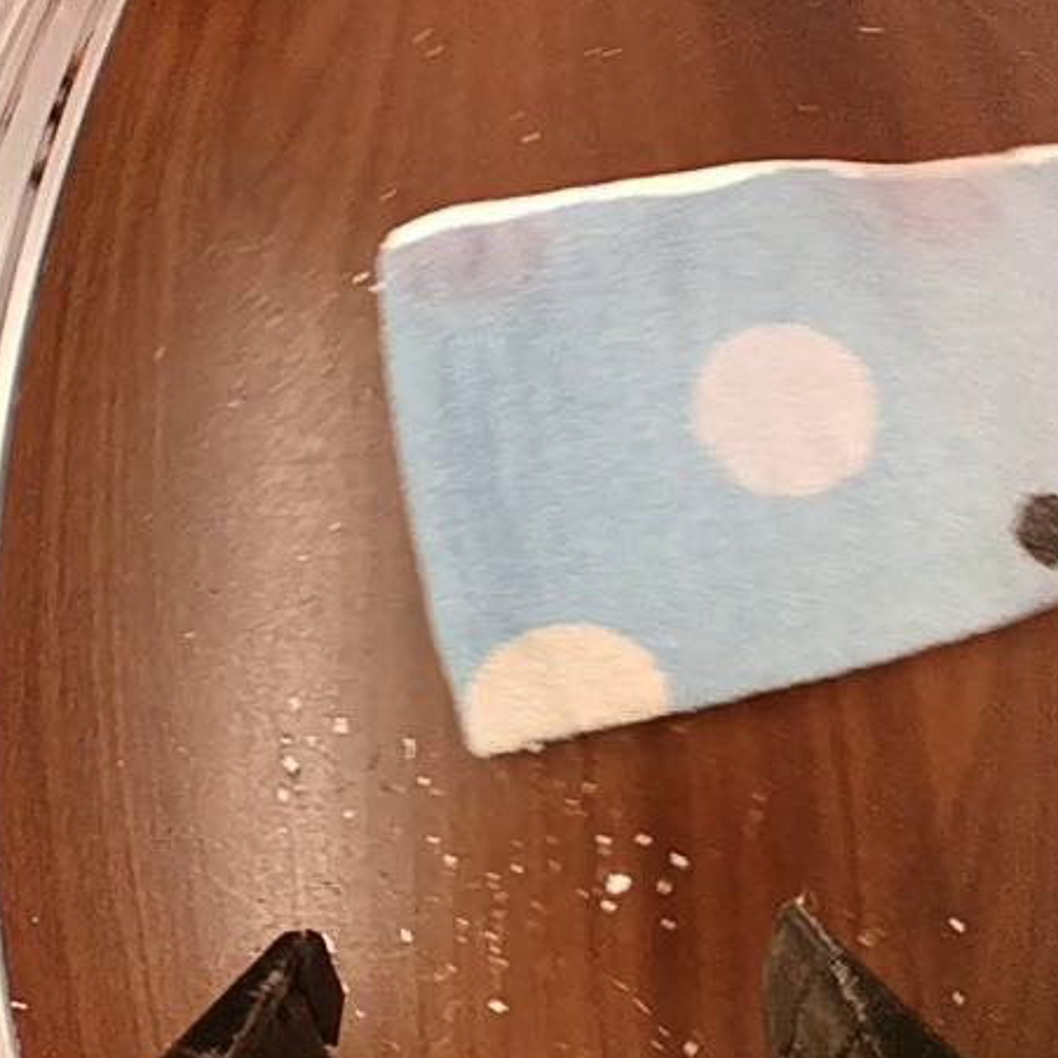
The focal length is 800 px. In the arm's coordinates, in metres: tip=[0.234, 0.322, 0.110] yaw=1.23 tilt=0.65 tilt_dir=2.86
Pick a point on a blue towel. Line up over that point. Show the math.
Blue towel: pixel (754, 425)
Going straight down, the gripper lands at: (570, 865)
Offset right in the image ≈ 0.047 m
Offset up in the image ≈ 0.103 m
Image right, in the arm's axes = (cos(yaw), sin(yaw)) = (cos(1.23), sin(1.23)) = (0.334, 0.942)
Image up, in the arm's axes = (-sin(yaw), cos(yaw)) = (-0.942, 0.334)
Move = offset right * image right + offset up * image up = 0.047 * (0.334, 0.942) + 0.103 * (-0.942, 0.334) = (-0.081, 0.079) m
Goal = tip + move = (0.234, 0.322) + (-0.081, 0.079) = (0.153, 0.401) m
Length of the move = sqrt((-0.081)^2 + 0.079^2) = 0.113 m
Lined up already (within 0.02 m)? 0.113 >= 0.02, so no
